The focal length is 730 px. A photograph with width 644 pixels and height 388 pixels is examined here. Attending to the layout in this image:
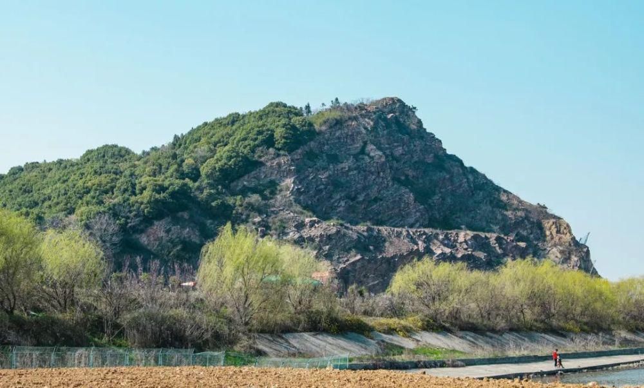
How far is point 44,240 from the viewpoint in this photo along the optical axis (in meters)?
43.8

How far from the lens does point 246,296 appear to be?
47.3 meters

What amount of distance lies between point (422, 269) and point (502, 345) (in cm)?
1048

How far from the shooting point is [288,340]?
1843 inches

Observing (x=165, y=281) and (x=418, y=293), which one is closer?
(x=418, y=293)

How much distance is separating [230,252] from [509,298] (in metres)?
30.6

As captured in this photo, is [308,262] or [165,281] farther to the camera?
[165,281]

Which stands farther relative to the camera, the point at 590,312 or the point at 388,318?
the point at 590,312

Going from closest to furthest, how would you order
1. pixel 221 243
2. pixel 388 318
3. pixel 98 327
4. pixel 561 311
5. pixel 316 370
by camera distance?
pixel 316 370 < pixel 98 327 < pixel 221 243 < pixel 388 318 < pixel 561 311

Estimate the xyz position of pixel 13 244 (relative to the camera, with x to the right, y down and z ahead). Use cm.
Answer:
(-1558, 255, 3691)

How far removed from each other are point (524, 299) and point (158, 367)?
4467cm

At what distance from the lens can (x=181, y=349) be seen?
37.6 metres

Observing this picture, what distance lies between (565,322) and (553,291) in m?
3.29

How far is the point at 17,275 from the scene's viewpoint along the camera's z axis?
37406 millimetres

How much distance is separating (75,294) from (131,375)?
16.5 meters

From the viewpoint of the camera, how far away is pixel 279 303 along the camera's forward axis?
161 feet

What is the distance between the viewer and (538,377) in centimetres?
4097

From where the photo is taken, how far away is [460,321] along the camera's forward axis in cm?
6119

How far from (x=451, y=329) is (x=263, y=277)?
60.6 ft

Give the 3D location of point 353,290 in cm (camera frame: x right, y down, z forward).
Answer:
(305, 940, 7144)

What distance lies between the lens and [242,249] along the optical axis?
48.2 meters

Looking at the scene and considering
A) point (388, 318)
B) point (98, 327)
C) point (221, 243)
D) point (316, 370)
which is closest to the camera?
point (316, 370)

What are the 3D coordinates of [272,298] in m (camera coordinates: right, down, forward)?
(-3.31, 6.95, 48.56)
